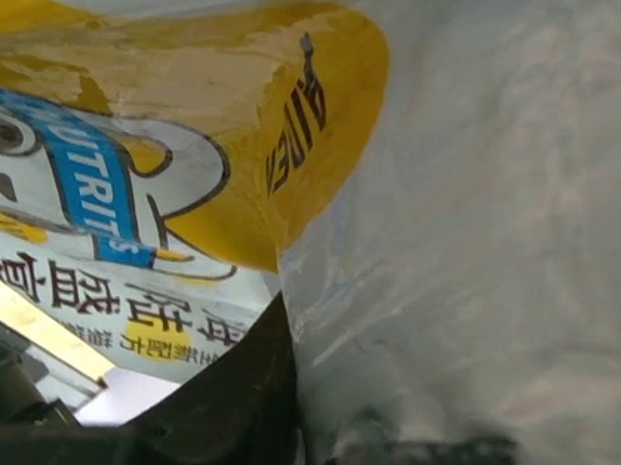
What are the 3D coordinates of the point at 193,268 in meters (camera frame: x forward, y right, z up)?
(0.190, -0.034, -0.010)

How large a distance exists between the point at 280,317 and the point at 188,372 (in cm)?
14.8

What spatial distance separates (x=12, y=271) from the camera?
223 millimetres

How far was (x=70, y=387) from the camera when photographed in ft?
2.712

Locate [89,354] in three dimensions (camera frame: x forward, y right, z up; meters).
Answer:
(0.800, -0.268, -0.148)

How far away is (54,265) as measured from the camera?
21.7 centimetres

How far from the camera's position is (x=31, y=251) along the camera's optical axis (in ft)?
0.691

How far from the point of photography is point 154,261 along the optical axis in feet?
0.632

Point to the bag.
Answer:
[151, 132]

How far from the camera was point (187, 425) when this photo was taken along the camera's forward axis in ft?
0.247

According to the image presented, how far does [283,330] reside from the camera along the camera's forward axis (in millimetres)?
114

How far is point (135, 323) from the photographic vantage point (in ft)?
0.783
